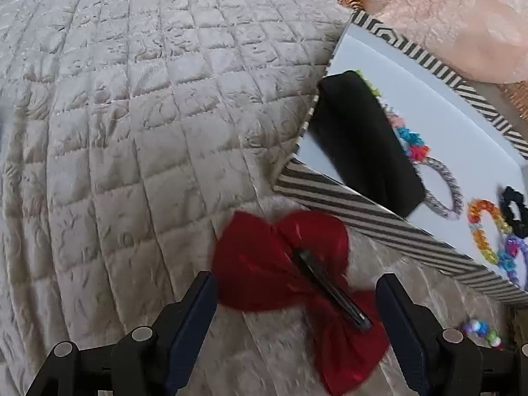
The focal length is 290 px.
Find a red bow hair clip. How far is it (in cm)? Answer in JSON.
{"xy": [289, 282], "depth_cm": 13.7}
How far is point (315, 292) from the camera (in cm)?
13.9
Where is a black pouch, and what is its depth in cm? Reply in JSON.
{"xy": [370, 151], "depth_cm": 17.3}
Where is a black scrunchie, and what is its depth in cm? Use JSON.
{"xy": [515, 211], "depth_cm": 27.9}
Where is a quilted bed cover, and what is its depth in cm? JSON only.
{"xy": [111, 113], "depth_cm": 15.6}
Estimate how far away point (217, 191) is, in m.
0.160
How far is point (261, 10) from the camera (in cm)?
25.6
